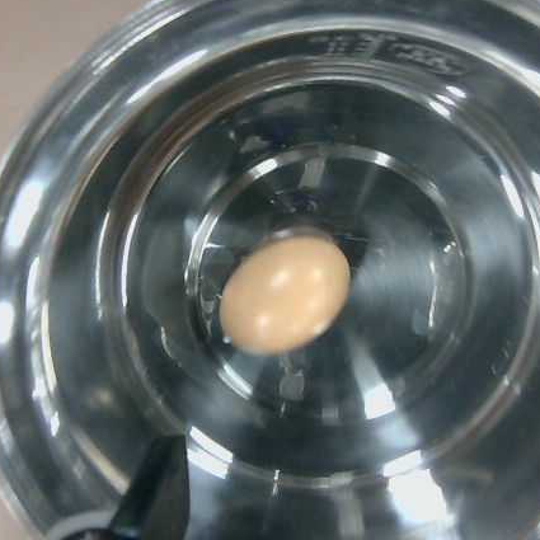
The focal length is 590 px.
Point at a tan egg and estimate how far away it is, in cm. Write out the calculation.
Location: (283, 297)
Edges: (220, 319), (349, 270)
Span in pixels = sqrt((349 - 220)^2 + (319 - 270)^2) = 138 px
True span: about 5.8 cm
Depth = focal length * true span / span in pixels = 590 * 5.8 / 138 = 24.8 cm
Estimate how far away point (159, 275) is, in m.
0.252
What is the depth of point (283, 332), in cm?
23.7
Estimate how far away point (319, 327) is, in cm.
24.2
